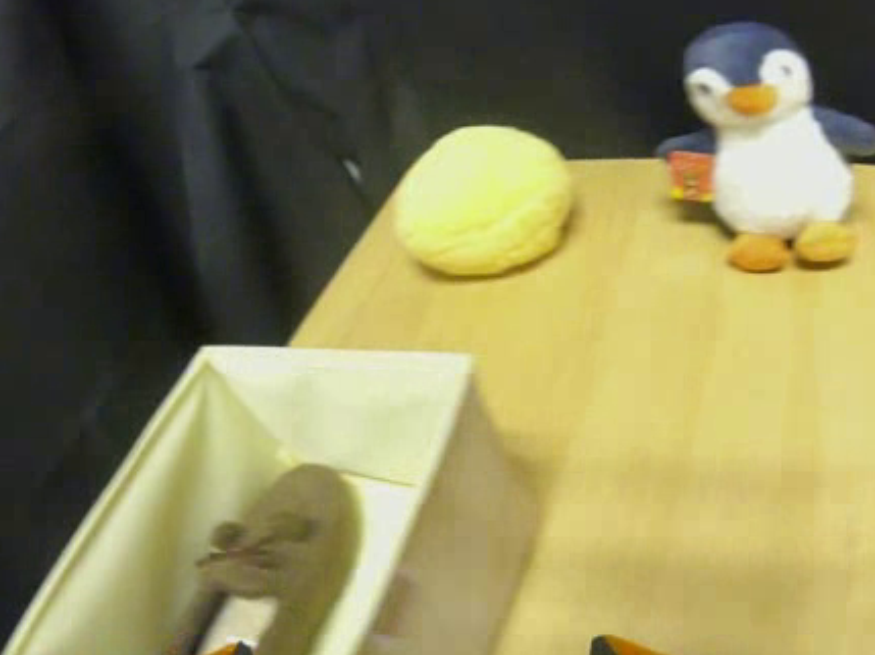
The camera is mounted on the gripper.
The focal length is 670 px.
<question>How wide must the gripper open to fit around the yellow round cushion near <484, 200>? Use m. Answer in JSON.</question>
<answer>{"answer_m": 0.168}</answer>
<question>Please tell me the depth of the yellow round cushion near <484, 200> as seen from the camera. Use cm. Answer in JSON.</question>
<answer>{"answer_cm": 55.1}</answer>
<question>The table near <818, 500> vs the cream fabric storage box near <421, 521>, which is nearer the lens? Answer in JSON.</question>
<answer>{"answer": "cream fabric storage box"}</answer>
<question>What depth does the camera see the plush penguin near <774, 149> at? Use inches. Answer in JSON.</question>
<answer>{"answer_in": 17.1}</answer>
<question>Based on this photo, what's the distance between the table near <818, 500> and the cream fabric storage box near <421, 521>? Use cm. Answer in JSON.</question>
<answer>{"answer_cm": 25.6}</answer>
